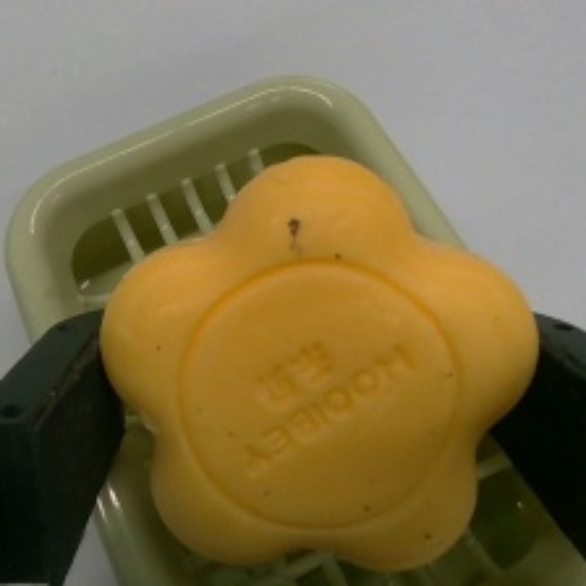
- In the robot's view, is the yellow flower-shaped soap wider than 9 cm?
= No.
- If a person carried the pale green soap dish at (137, 197) to the yellow flower-shaped soap, would they be moving it farther from the camera or closer to the camera?
= closer
- The pale green soap dish at (137, 197) remains still. In the picture, must the yellow flower-shaped soap travel down or up to get to it?
= up
- Direction check: does moving the yellow flower-shaped soap to the pale green soap dish at (137, 197) mean going left or right in the image?
= left
